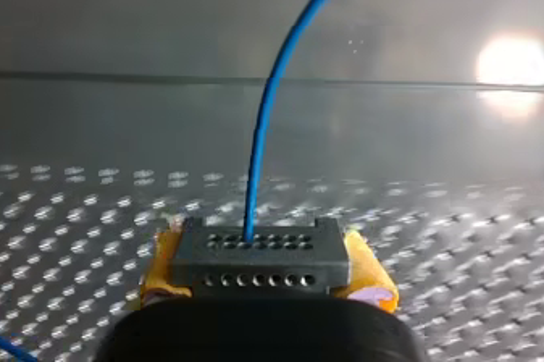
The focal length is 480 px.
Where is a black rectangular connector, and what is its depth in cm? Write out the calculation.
Position in the image: (294, 262)
Endpoints: (175, 257), (347, 257)
Span in pixels = 347 - 175 = 172 px
Physical span ≈ 3.9 cm
Depth = focal length × physical span / span in pixels = 480 × 3.9 / 172 = 10.9 cm
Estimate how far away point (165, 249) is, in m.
0.118
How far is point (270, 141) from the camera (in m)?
0.260
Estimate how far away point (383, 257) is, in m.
0.271
